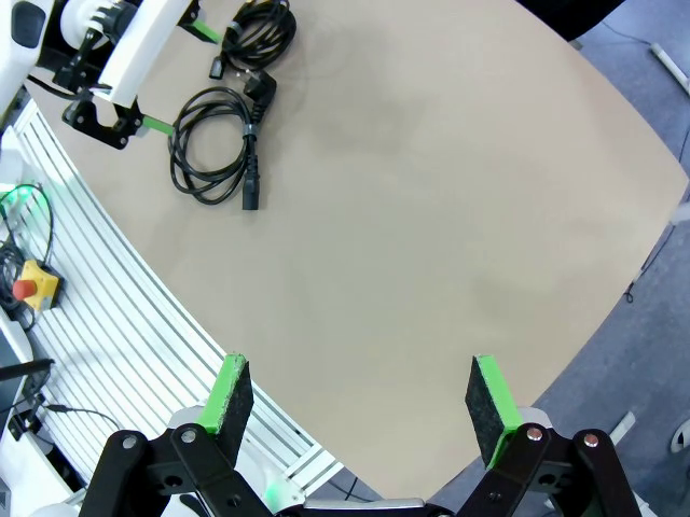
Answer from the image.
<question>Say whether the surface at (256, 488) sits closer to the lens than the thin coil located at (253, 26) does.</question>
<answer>No</answer>
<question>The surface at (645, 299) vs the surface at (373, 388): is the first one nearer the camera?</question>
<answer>No</answer>
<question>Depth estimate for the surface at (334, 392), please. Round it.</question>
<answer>17 inches</answer>
